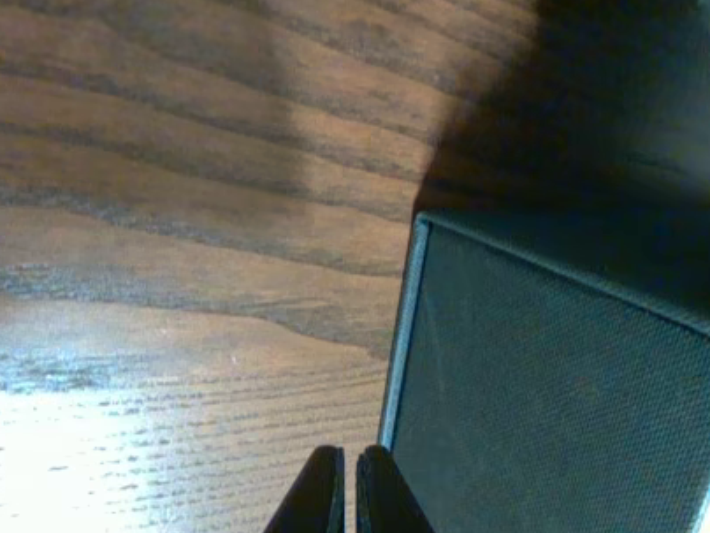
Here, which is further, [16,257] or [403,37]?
[403,37]

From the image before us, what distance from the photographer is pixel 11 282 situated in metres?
0.103

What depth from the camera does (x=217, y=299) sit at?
0.408ft

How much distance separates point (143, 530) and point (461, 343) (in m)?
0.089

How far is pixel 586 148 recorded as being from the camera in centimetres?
16.8

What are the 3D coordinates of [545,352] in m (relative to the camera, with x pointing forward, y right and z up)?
(0.119, 0.040, -0.018)

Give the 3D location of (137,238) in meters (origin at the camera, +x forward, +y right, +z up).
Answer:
(0.111, -0.043, 0.006)

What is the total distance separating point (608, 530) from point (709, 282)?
0.168 feet

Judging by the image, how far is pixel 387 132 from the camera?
13.2 cm

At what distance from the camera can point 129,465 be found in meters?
0.127

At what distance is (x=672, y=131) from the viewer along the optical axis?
186mm

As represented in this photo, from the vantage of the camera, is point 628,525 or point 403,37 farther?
point 403,37

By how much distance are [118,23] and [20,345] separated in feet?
0.203

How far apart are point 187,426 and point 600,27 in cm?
14.9

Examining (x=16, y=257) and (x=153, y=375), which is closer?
(x=16, y=257)

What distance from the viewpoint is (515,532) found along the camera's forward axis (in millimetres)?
132

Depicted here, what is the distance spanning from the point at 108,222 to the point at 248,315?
3.7 cm

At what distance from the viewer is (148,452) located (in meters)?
0.128

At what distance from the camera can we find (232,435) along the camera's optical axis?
0.138 m

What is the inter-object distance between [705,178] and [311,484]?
0.637 feet

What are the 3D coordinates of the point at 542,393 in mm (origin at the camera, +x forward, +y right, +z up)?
(121, 40, -27)
